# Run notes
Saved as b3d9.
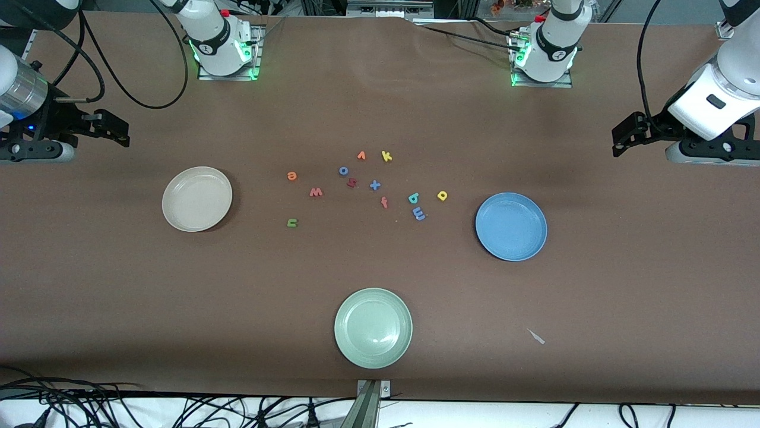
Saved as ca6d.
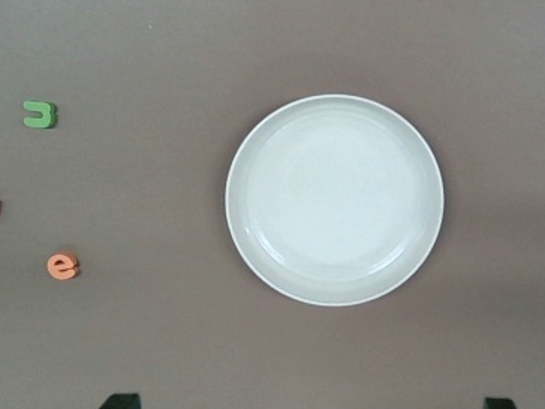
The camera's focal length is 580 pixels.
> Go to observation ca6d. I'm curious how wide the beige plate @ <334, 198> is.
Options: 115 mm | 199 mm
199 mm
